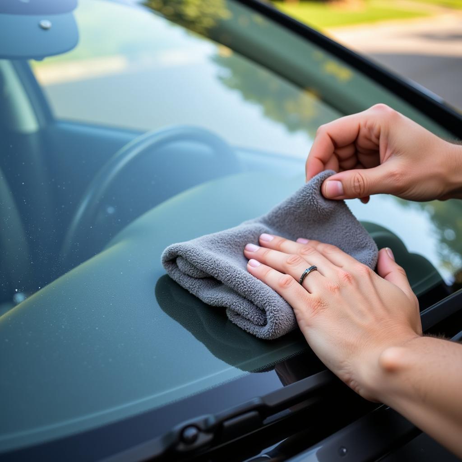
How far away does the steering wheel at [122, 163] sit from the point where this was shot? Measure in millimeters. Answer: 1265 millimeters.
